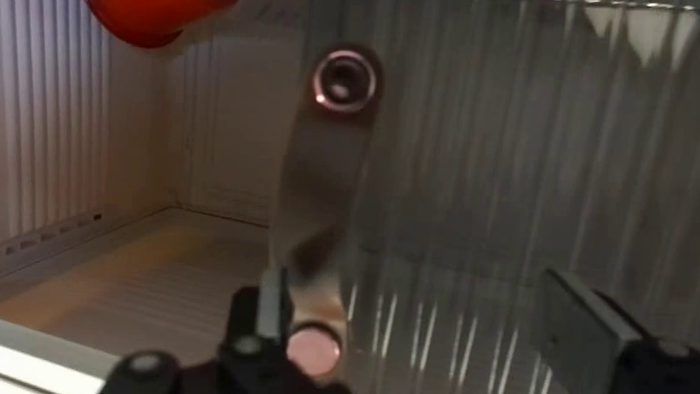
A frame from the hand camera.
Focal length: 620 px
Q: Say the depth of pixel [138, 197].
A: 20.5 in.
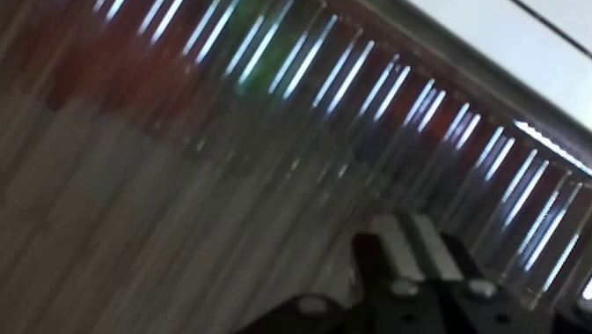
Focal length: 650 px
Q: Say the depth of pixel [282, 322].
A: 4.5 in.
